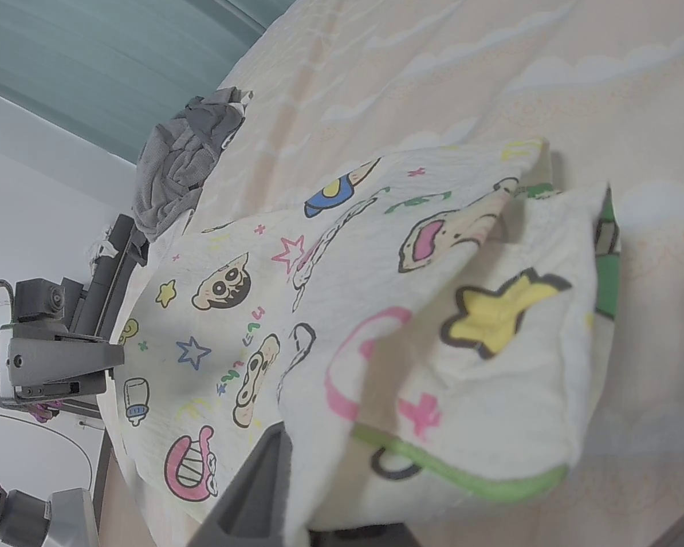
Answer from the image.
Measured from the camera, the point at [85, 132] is 165 cm away.
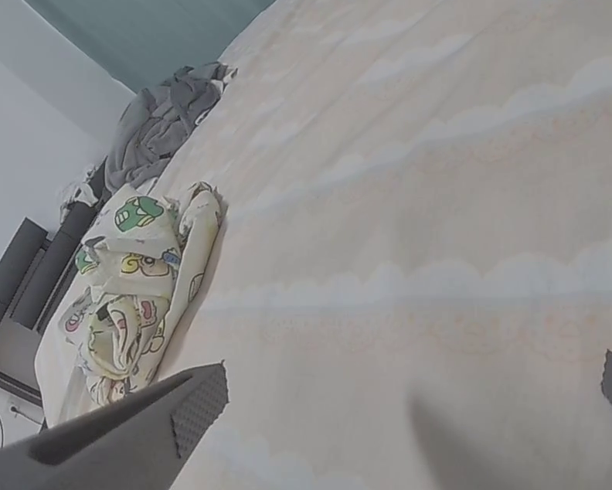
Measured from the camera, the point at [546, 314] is 9 cm away.
